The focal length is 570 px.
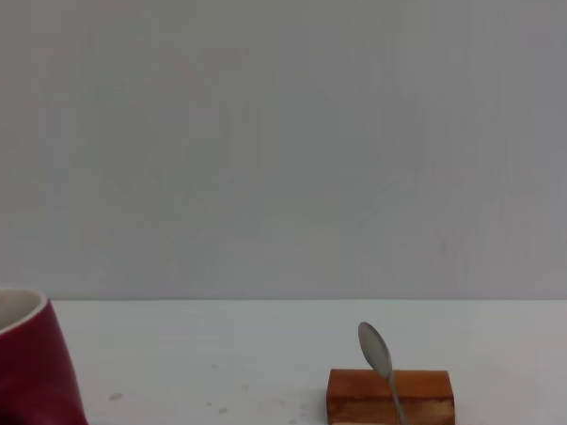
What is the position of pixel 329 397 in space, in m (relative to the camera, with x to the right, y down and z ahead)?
(0.022, 0.090, 0.276)

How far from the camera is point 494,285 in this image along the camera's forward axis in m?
0.441

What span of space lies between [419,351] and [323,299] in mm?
115

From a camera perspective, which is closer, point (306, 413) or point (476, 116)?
point (306, 413)

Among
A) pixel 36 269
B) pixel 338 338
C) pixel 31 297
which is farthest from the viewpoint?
pixel 36 269

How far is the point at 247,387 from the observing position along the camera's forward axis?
0.326 meters

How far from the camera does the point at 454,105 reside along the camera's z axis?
0.413m

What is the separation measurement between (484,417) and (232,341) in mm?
171

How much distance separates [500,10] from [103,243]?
351 millimetres

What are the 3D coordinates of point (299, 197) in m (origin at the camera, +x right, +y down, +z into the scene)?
(0.013, -0.011, 0.445)

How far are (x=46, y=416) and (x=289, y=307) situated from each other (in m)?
0.281

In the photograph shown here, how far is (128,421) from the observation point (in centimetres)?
29.9

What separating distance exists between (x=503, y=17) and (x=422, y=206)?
0.142 meters

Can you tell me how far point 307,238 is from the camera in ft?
1.485

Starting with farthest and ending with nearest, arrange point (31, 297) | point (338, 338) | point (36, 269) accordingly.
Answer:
point (36, 269), point (338, 338), point (31, 297)

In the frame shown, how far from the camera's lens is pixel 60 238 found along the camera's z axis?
482 mm

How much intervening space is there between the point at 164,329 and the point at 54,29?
9.45 inches

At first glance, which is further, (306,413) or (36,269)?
(36,269)

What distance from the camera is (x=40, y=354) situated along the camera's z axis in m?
0.207

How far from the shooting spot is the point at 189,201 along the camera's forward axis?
1.502 feet

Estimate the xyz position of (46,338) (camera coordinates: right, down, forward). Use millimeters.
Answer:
(-88, 47, 213)

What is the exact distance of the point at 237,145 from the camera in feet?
1.444
